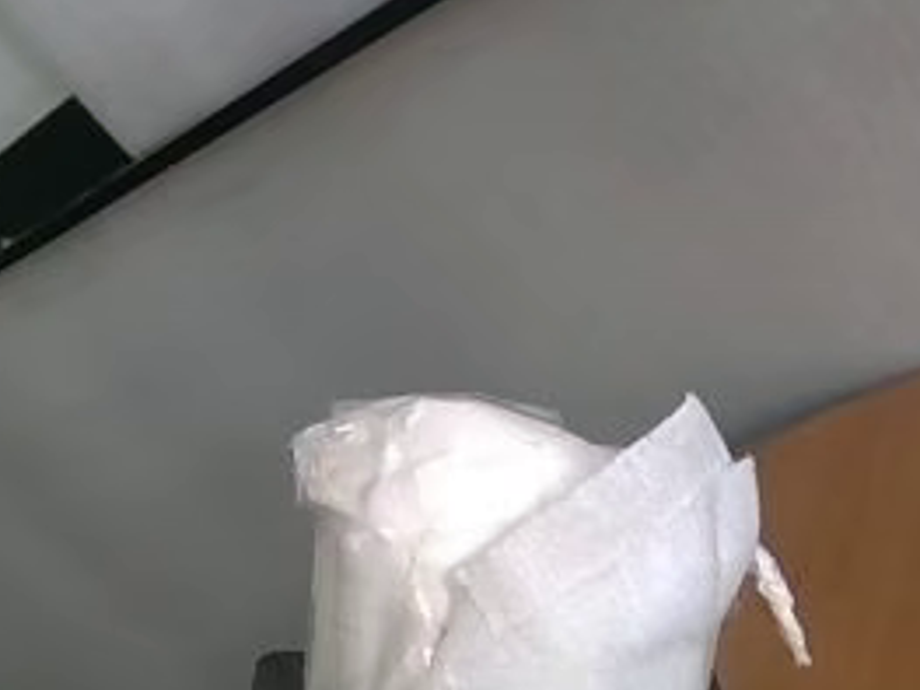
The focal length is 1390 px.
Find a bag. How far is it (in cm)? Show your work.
Pixel: (515, 670)
Edge pixels: (307, 686), (712, 672)
Apparent size = sqrt((712 - 307)**2 + (686 - 672)**2) = 405 px
Physical size ~ 4.1 cm
Distance = focal length * physical size / apparent size = 1390 * 4.1 / 405 = 14.1 cm
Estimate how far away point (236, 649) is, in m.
1.189
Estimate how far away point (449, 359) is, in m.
0.740
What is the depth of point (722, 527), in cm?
13.6
